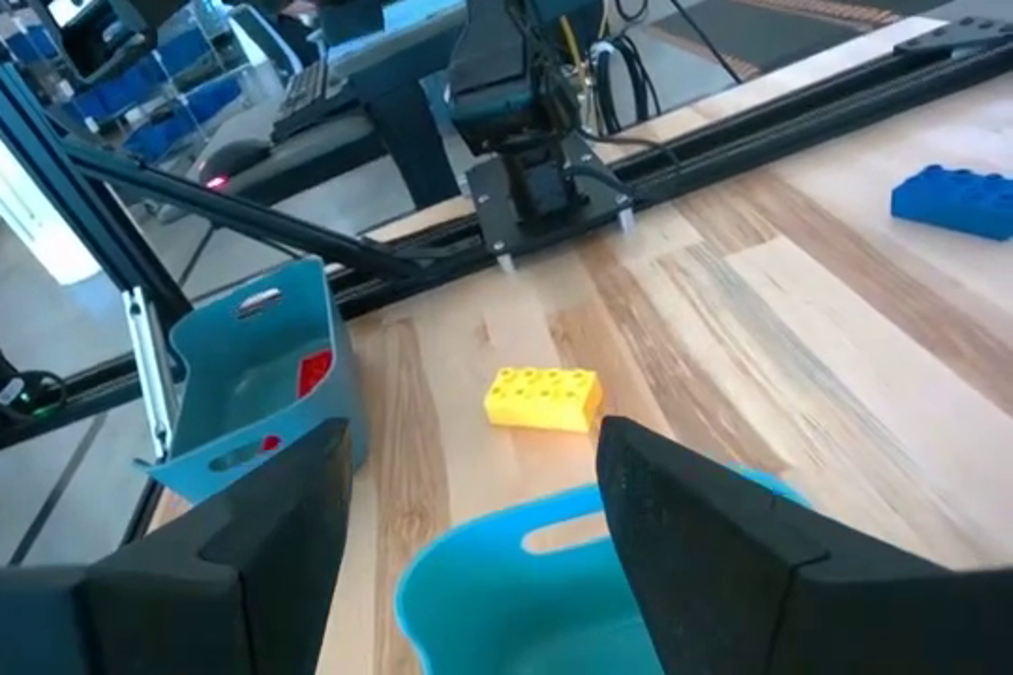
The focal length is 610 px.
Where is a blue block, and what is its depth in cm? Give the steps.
Location: (957, 199)
Edges: (949, 226), (961, 169)
Size in pixels = sqrt((961 - 949)**2 + (226 - 169)**2) = 58 px
Physical size ~ 3.7 cm
Depth = focal length * physical size / size in pixels = 610 * 3.7 / 58 = 38.9 cm
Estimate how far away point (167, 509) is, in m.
0.449
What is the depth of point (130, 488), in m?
2.057
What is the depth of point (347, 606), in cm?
32.4
